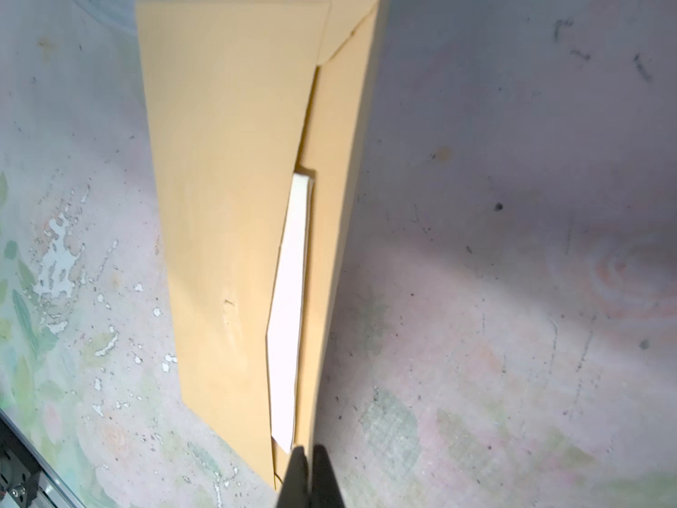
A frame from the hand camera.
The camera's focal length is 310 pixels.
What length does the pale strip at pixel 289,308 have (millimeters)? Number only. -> 117
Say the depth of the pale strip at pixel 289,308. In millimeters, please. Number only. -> 119
